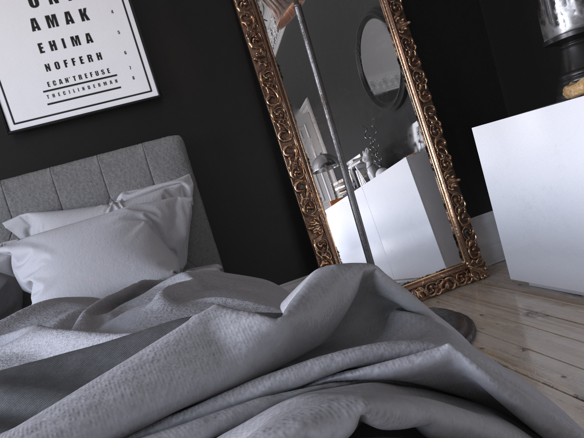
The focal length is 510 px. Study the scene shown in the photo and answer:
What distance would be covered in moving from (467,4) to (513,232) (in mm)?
1577

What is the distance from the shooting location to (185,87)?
9.18ft

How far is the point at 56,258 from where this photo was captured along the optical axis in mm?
1977

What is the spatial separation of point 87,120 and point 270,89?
0.99m

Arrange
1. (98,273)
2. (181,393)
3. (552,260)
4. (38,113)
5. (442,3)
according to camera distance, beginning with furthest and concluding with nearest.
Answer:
(442,3) → (38,113) → (552,260) → (98,273) → (181,393)

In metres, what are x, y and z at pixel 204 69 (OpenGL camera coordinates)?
(-0.49, 0.89, -2.82)

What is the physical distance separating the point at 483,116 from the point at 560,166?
121 cm

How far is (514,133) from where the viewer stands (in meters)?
2.36

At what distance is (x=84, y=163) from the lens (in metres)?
2.54

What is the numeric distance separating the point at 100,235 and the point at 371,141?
1618mm

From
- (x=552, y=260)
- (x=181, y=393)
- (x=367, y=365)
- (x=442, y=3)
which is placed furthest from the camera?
(x=442, y=3)

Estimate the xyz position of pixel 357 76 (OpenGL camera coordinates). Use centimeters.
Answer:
(38, 89, -295)

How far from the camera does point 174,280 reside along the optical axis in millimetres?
1604

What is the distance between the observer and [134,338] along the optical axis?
2.67 ft

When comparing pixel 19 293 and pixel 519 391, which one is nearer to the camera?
pixel 519 391

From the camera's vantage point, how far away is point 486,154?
259cm

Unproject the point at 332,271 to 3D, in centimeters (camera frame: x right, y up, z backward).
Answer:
(5, -6, -68)

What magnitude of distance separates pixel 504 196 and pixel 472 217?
0.71 meters

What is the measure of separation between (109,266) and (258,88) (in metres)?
1.43

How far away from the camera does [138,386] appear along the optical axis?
52cm

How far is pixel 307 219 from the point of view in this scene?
2.82 metres

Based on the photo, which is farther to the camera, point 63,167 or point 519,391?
point 63,167
